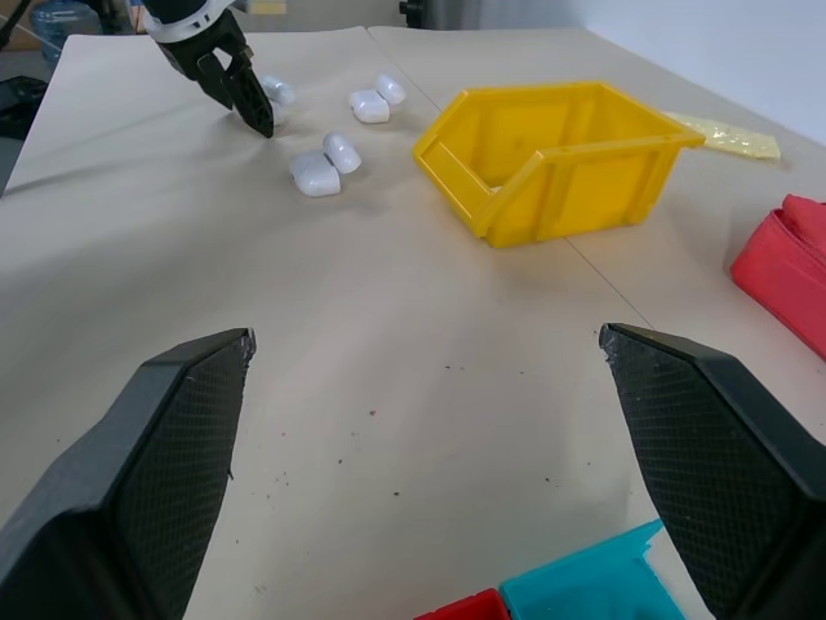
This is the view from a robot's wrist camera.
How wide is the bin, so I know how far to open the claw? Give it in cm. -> Around 19.1 cm
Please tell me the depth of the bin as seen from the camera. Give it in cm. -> Around 33.7 cm
